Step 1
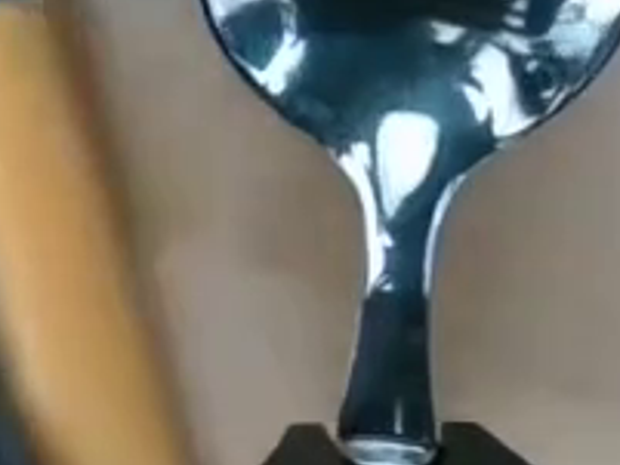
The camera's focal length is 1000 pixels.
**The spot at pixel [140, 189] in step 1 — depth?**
12.0cm

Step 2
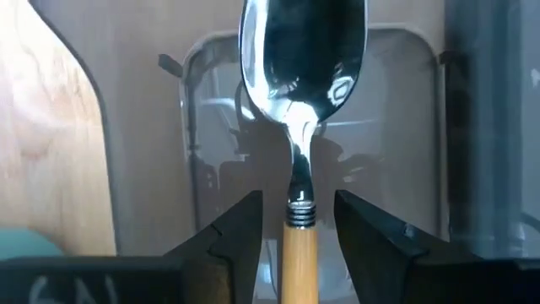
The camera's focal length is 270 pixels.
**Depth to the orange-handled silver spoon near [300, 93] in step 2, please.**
9.9cm

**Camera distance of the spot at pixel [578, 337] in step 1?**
12.0cm

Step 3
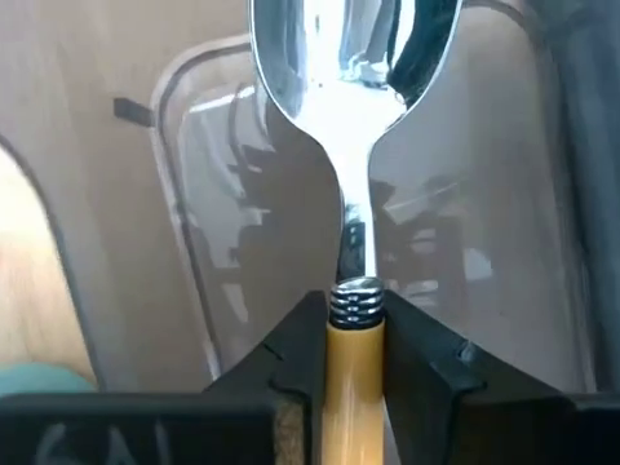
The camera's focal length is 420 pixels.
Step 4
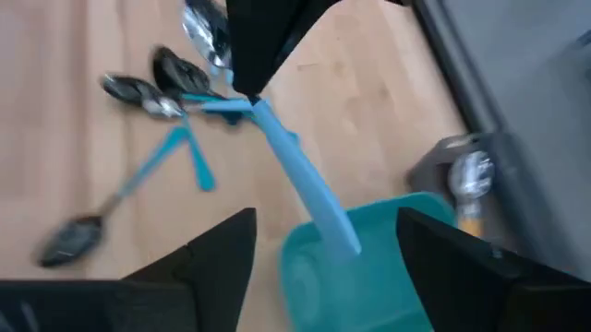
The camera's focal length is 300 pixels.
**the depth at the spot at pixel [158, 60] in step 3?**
14.0cm

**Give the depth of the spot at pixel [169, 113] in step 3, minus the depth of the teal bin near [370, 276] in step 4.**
-22.3cm

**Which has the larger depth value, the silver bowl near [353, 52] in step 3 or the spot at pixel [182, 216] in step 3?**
the spot at pixel [182, 216] in step 3

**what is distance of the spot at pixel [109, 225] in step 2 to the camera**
13.0cm

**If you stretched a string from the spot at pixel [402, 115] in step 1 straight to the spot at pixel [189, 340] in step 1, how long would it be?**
4.3cm

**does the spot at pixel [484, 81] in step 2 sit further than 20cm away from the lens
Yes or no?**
no

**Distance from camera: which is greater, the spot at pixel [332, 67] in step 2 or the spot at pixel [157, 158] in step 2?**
the spot at pixel [157, 158] in step 2

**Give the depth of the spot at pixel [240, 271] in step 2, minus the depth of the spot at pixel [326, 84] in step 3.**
-2.9cm

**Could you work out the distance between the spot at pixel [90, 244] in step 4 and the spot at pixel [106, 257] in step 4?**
2.1cm

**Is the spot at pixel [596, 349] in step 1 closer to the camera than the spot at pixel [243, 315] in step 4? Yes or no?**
yes

